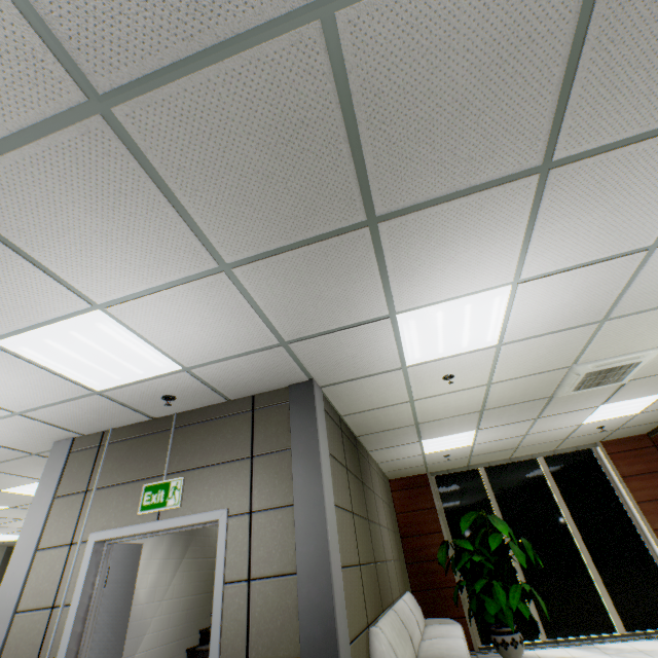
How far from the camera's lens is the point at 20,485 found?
18.0ft

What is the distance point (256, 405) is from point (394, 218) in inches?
99.6

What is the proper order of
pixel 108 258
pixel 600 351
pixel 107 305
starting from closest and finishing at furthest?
pixel 108 258, pixel 107 305, pixel 600 351

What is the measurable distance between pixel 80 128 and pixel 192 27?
0.67 meters

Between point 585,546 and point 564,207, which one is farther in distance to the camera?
point 585,546

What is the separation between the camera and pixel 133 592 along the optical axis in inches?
137

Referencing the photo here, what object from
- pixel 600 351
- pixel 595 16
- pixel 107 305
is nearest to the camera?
pixel 595 16

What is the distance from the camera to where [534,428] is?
6145mm

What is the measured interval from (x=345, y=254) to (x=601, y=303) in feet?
8.38

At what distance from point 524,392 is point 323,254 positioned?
12.9 ft

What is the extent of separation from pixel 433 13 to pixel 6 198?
214 cm

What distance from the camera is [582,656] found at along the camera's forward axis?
536 cm

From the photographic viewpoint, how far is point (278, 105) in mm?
1464

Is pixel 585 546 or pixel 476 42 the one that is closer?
pixel 476 42

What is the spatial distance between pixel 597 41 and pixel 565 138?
408 mm

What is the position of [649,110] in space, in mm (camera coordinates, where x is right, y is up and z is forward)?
(1621, 1106, 1665)

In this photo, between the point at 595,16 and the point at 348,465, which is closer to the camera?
the point at 595,16

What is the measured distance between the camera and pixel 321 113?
1.51m

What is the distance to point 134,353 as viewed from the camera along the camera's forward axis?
284 cm

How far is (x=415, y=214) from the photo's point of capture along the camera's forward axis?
201 centimetres

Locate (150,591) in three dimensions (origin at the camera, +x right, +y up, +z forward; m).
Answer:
(-2.53, -3.72, 4.66)

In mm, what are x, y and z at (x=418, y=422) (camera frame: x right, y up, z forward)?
(1402, -1451, 5129)

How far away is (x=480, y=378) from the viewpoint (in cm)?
408
